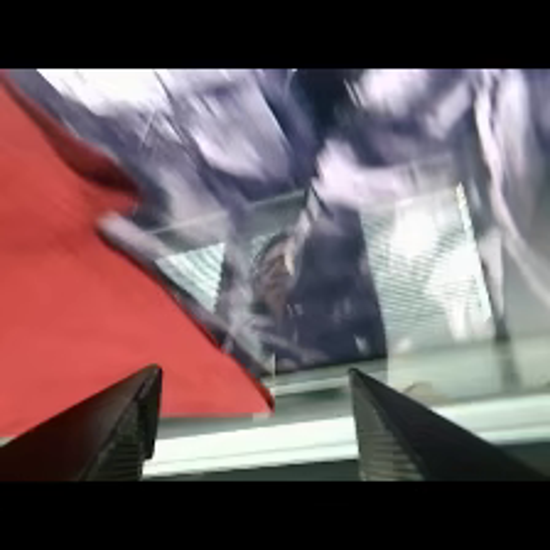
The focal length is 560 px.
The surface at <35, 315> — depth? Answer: 27.3 cm.
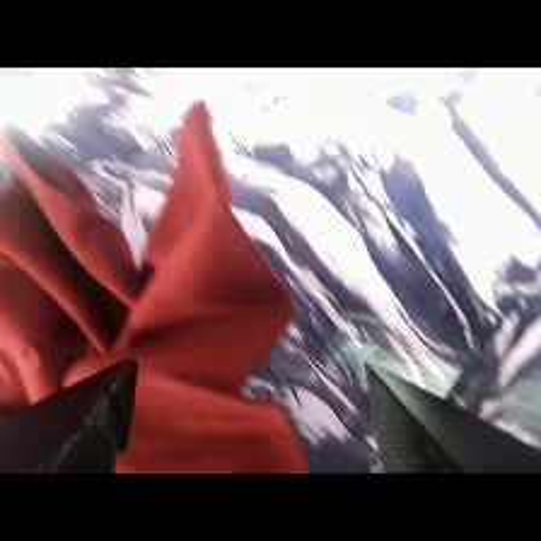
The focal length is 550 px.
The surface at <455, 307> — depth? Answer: 15.9 cm.
